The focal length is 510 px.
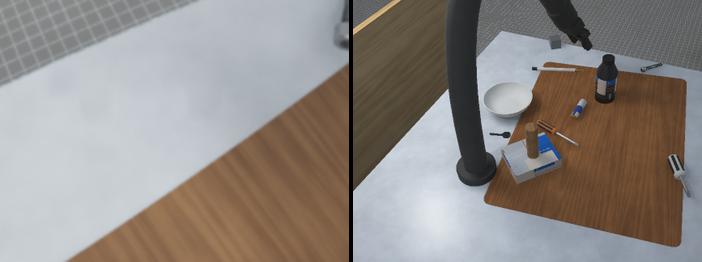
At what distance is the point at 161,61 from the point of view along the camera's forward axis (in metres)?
0.263

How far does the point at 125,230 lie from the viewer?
0.776 ft

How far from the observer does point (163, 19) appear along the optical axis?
0.887ft

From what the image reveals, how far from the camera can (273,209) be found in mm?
244

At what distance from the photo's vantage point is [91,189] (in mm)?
242

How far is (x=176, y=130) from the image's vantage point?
253 mm

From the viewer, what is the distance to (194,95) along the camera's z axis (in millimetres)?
259

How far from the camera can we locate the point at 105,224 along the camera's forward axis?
0.238 metres

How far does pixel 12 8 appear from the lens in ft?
3.106
